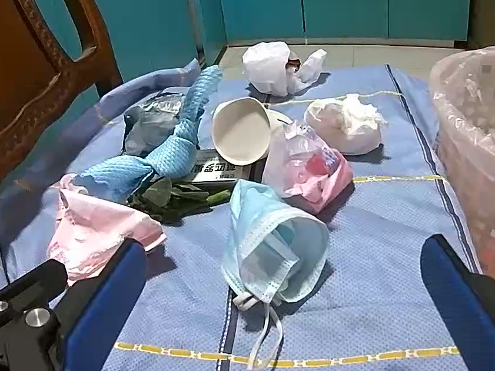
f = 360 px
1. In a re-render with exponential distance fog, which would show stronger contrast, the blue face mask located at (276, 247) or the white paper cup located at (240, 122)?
the blue face mask
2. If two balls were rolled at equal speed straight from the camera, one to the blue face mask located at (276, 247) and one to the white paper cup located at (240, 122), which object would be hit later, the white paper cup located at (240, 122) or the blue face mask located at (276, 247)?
the white paper cup
